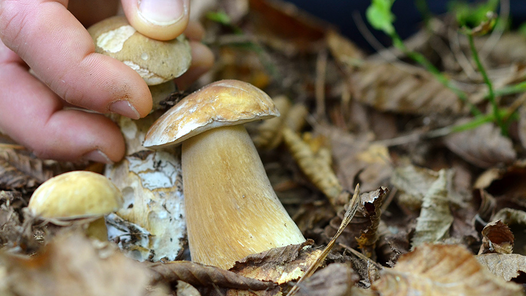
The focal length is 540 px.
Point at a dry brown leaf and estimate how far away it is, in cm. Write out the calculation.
Position in the image: (204, 276)
Edges: (147, 266), (274, 285)
Apparent size = √((274 - 147)² + (285 - 266)²) = 128 px
Physical size ≈ 3.7 cm
Distance from the camera = focal length · physical size / apparent size = 540 · 3.7 / 128 = 15.6 cm
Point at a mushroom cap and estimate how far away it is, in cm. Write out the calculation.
Position in the image: (210, 112)
Edges: (146, 134), (266, 94)
Apparent size = √((266 - 146)² + (134 - 94)²) = 126 px
Physical size ≈ 4.1 cm
Distance from the camera = focal length · physical size / apparent size = 540 · 4.1 / 126 = 17.6 cm
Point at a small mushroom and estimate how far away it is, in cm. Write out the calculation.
Position in the image: (224, 174)
Edges: (204, 86), (245, 255)
Apparent size = √((245 - 204)² + (255 - 86)²) = 174 px
Physical size ≈ 5.7 cm
Distance from the camera = focal length · physical size / apparent size = 540 · 5.7 / 174 = 17.7 cm
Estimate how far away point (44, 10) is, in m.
0.18
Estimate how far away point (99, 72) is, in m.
0.18
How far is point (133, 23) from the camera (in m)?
0.19
